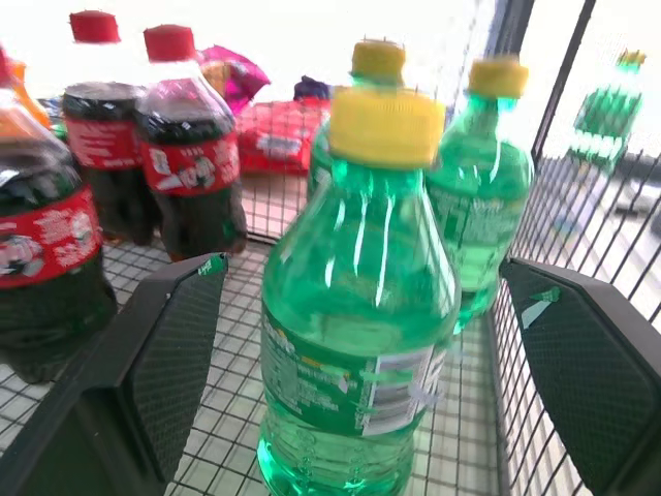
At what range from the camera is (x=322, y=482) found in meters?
0.148

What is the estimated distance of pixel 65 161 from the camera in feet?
0.615

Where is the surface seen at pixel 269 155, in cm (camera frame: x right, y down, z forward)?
(-6.6, -10.5, 47.0)

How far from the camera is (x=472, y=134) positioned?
0.700 feet

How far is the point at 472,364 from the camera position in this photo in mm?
254

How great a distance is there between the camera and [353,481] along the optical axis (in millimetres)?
147

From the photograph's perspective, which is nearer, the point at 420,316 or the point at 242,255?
the point at 420,316

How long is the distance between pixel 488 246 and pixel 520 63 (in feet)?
0.316

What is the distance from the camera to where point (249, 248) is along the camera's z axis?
348 mm

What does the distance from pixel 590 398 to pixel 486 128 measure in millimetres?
171

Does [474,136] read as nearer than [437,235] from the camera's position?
No

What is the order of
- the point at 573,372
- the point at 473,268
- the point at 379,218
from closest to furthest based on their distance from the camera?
the point at 573,372 < the point at 379,218 < the point at 473,268

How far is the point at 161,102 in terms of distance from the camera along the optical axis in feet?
0.807

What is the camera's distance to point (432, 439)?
0.210 metres

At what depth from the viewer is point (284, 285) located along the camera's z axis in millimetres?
117

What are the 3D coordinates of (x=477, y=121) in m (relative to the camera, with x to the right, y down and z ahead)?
(0.079, -0.066, 0.212)

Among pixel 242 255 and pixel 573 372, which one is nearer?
pixel 573 372

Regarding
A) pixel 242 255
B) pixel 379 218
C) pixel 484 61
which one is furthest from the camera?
pixel 242 255

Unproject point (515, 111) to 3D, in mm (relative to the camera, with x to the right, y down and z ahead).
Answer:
(100, -72, 214)

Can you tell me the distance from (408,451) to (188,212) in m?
0.194

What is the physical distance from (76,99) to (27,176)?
0.403ft

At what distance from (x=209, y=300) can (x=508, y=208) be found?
182 millimetres

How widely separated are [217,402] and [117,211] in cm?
16.2
